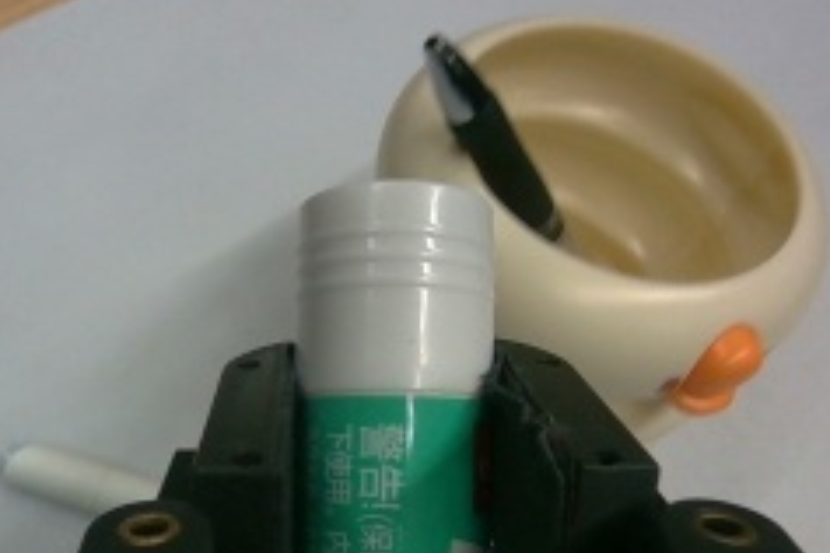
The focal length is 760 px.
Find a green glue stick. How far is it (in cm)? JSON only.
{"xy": [397, 232], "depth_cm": 8.0}
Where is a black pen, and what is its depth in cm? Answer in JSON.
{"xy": [474, 117], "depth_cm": 14.6}
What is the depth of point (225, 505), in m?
0.070
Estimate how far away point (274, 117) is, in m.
0.294
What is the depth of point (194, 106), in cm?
29.2
